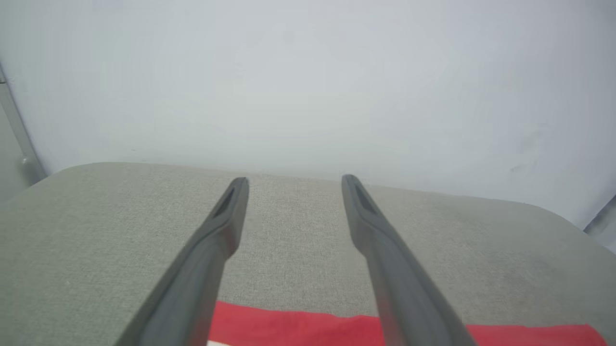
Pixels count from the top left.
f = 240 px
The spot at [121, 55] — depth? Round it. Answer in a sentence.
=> That's 51 cm.
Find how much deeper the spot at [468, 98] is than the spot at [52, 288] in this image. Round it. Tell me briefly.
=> By about 38 cm.
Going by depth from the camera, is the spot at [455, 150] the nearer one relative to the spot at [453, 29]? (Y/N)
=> N
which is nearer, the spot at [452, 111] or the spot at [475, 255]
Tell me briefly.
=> The spot at [475, 255].
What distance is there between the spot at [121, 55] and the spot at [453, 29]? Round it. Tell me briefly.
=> approx 75 cm
